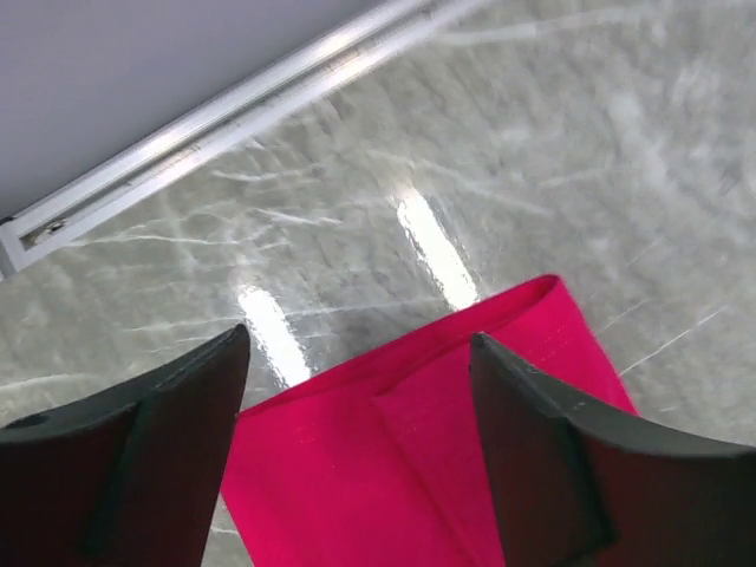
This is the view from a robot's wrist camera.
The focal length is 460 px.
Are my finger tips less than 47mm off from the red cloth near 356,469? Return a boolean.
False
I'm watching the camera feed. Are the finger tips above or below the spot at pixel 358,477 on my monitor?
Above
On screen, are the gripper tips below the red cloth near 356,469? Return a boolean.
False
